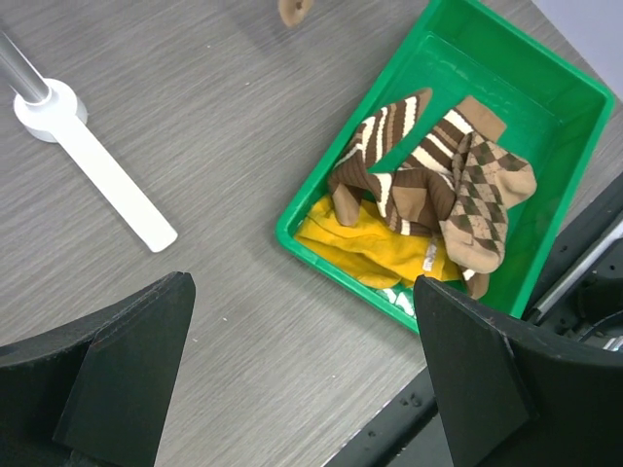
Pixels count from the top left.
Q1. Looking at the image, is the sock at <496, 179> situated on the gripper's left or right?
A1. right

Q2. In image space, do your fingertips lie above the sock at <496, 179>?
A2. no

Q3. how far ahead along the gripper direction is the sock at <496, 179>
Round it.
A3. 25 cm

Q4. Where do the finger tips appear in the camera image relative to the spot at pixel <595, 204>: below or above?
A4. below

